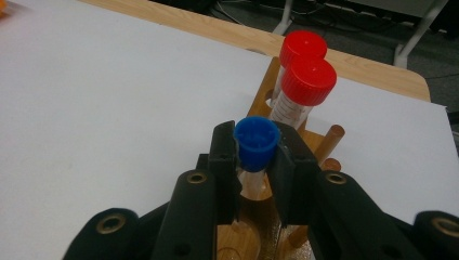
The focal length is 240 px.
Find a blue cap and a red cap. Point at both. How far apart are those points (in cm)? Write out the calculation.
Blue cap: pixel (257, 134), depth ≈ 7.6 cm
Red cap: pixel (307, 83), depth ≈ 9.1 cm
Offset in the image plane ≈ 2.9 cm
Depth offset = 9.1 - 7.6 = 1.5 cm
Distance = sqrt(offset in the image plane^2 + depth offset^2) = sqrt(2.9^2 + 1.5^2) = 3.3 cm
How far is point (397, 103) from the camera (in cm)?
27.8
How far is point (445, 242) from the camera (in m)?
0.052
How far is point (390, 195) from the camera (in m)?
0.204
